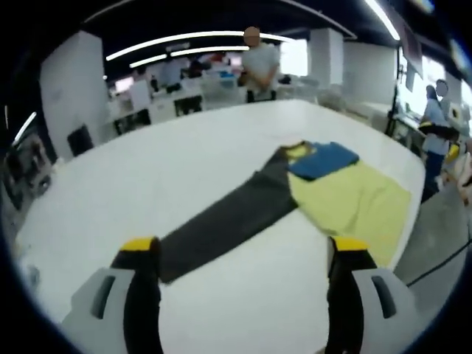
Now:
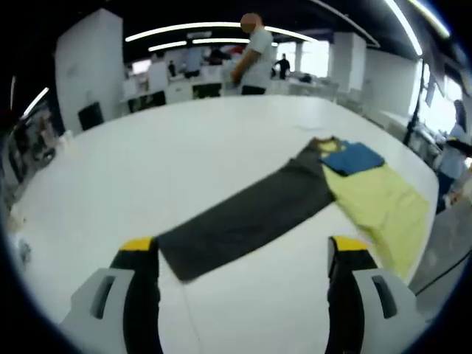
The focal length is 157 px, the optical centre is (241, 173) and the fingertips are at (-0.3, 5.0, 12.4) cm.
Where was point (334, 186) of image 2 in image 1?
[298, 193]
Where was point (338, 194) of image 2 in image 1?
[301, 200]
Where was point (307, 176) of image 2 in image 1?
[272, 186]
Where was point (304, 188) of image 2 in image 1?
[267, 198]
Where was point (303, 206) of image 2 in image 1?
[265, 215]
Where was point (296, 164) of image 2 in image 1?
[261, 175]
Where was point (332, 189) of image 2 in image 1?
[295, 196]
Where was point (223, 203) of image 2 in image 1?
[200, 215]
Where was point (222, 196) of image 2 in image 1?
[200, 208]
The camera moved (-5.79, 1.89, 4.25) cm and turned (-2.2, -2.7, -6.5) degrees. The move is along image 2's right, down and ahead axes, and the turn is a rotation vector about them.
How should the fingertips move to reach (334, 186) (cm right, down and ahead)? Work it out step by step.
Same point in image 1: (298, 193)
Lens distortion: too large to triangulate
Depth by eye ≈ 28.9 cm
Right of the camera ≈ 19.5 cm
Down from the camera ≈ 2.9 cm
Offset = (right, down, depth) − fingertips = (19.5, 2.9, 28.9) − (-0.3, 5.0, 12.4) = (19.8, -2.1, 16.5) cm
Would closing now pinch that exact spot? no
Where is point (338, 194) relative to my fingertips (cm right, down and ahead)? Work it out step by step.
Same point in image 1: (301, 200)
Lens distortion: too large to triangulate
Depth by eye ≈ 26.8 cm
Right of the camera ≈ 19.1 cm
Down from the camera ≈ 4.2 cm
Offset = (right, down, depth) − fingertips = (19.1, 4.2, 26.8) − (-0.3, 5.0, 12.4) = (19.4, -0.8, 14.4) cm
Would closing now pinch that exact spot? no
